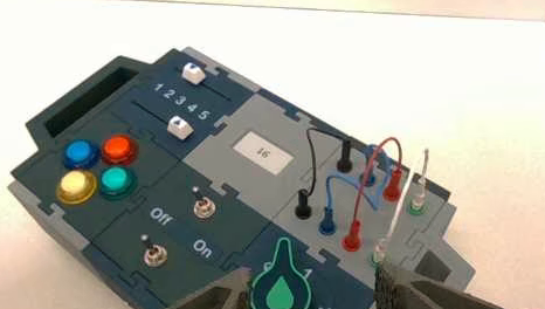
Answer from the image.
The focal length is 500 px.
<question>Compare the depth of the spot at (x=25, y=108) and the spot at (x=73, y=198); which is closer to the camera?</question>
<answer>spot at (x=73, y=198)</answer>
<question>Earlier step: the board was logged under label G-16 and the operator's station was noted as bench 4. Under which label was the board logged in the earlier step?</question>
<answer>Label G-16</answer>
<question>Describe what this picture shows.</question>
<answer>A grey and dark blue task board with coloured buttons, sliders, toggle switches and plugged-in cables sits on a white surface, with dark gripper fingers at the bottom edge.</answer>
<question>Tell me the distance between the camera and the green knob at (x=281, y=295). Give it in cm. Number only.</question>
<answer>33.9</answer>
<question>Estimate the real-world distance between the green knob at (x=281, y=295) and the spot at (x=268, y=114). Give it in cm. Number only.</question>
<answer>18.5</answer>
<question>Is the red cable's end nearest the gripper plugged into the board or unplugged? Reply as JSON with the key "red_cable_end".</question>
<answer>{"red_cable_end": "plugged"}</answer>
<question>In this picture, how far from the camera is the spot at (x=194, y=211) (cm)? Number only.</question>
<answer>39.8</answer>
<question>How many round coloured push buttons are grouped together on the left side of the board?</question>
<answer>There are four round push buttons.</answer>
